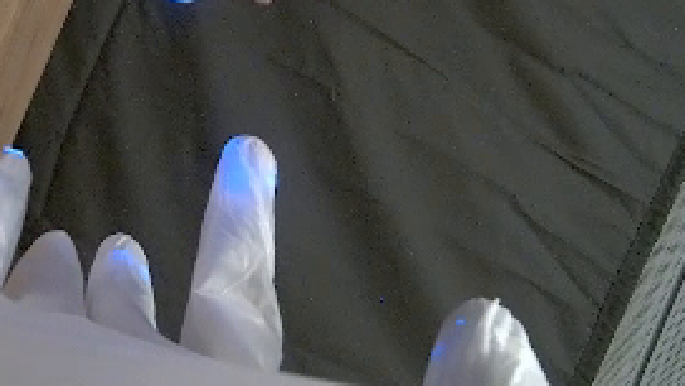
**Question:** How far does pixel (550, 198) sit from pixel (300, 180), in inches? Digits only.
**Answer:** 13.3

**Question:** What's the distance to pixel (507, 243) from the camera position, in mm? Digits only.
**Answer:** 820

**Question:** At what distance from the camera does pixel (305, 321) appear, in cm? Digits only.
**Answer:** 71.0

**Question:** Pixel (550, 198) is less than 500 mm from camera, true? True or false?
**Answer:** false

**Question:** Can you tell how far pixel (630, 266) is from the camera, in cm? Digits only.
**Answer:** 89.1

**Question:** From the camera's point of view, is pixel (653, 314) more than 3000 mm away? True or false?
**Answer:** false

